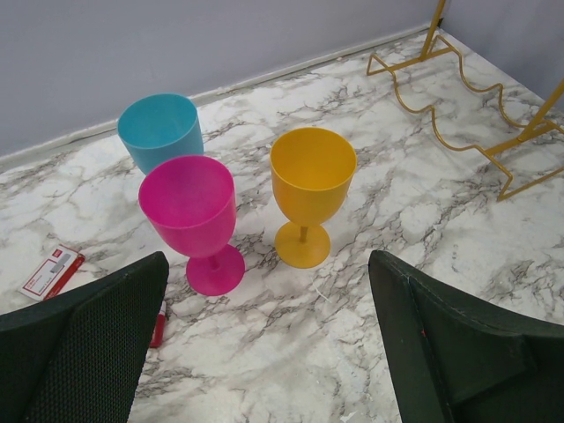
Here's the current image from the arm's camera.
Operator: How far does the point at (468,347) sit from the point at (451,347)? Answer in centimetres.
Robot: 0.7
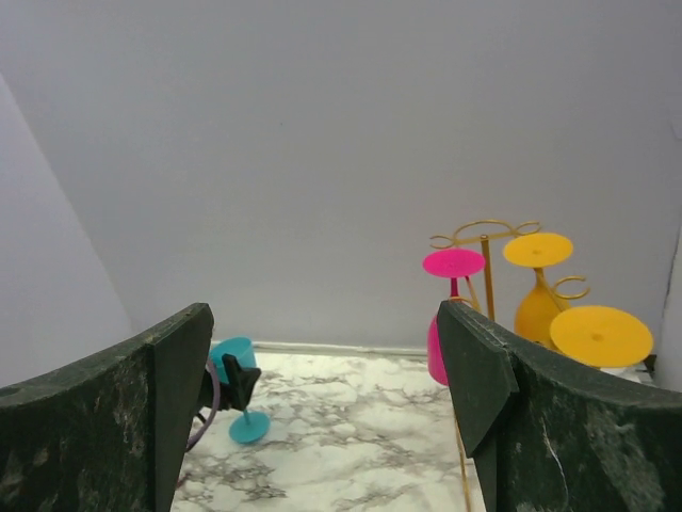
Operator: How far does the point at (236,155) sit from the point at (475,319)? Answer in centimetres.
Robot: 74.9
